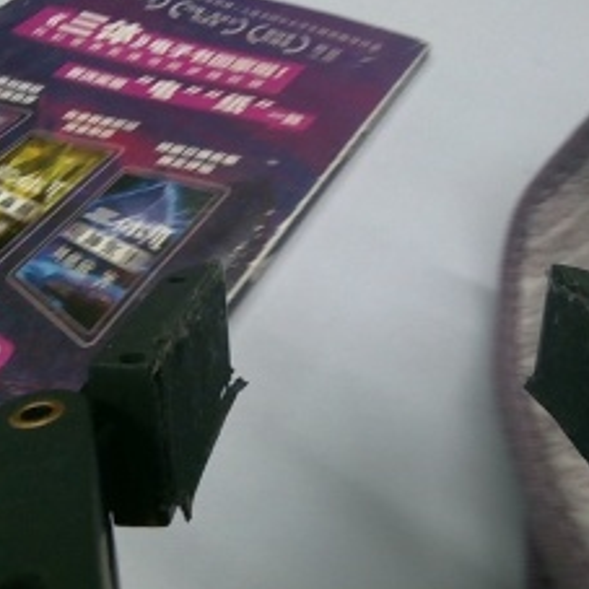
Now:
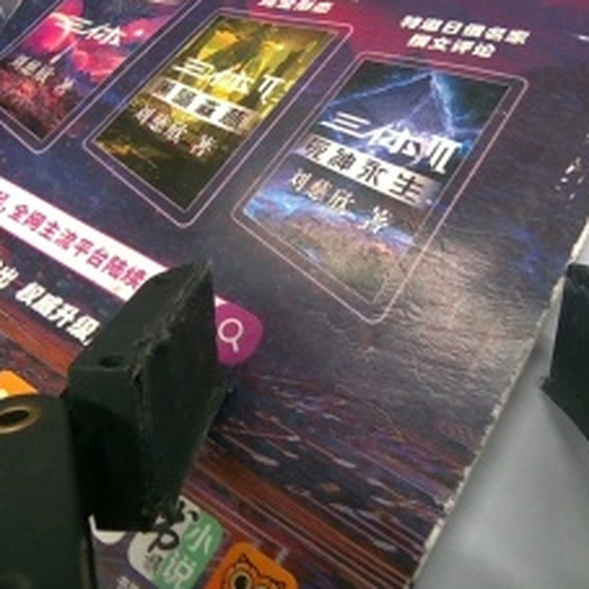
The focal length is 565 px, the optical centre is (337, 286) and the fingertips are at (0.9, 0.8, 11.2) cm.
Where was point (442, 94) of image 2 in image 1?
[170, 197]
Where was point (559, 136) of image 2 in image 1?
[238, 226]
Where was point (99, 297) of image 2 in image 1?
out of view
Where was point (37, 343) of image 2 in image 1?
out of view
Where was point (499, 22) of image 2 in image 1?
[222, 149]
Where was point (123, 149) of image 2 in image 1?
out of view
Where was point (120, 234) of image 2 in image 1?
out of view
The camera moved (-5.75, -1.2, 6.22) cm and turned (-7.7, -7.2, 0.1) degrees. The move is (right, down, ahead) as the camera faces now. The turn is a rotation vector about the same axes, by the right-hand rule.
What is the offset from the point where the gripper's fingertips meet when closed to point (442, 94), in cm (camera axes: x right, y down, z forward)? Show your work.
Same point in image 1: (170, 197)
Lens distortion: small
Corrected for the turn = (170, 197) rotated by (7.7, 7.2, -0.1) degrees = (241, 121)
Disparity in x = 241 - 442 = -201 px
Pixels from centre = 241 - 337 = -96 px
Depth = (focal length · move right - pixels from centre · move ahead) / disparity = (565 · (-5.75) - (-96) · 6.22) / (-201) = (-3248.75 - (-597.12)) / (-201) = -2651.63 / (-201) = 13.2 cm
Right of the camera = (x - centre x) · depth / focal length = (442 - 337) · 13.2 / 565 = 2.5 cm
Down from the camera = (y - centre y) · depth / focal length = (94 - 286) · 13.2 / 565 = -4.5 cm
Offset = (right, down, depth) - fingertips = (2.5, -4.5, 13.2) - (0.9, 0.8, 11.2) = (1.6, -5.3, 2.0) cm
Between the fingers? no
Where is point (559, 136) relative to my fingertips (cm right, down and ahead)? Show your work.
Same point in image 1: (238, 226)
Lens distortion: small
Corrected for the turn = (238, 226) rotated by (7.7, 7.2, -0.1) degrees = (308, 149)
Disparity in x = 308 - 559 = -251 px
Pixels from centre = 308 - 337 = -29 px
Depth = (focal length · move right - pixels from centre · move ahead) / disparity = (565 · (-5.75) - (-29) · 6.22) / (-251) = (-3248.75 - (-180.38)) / (-251) = -3068.37 / (-251) = 12.2 cm
Right of the camera = (x - centre x) · depth / focal length = (559 - 337) · 12.2 / 565 = 4.8 cm
Down from the camera = (y - centre y) · depth / focal length = (136 - 286) · 12.2 / 565 = -3.2 cm
Offset = (right, down, depth) - fingertips = (4.8, -3.2, 12.2) - (0.9, 0.8, 11.2) = (3.9, -4.0, 1.0) cm
Between the fingers? no
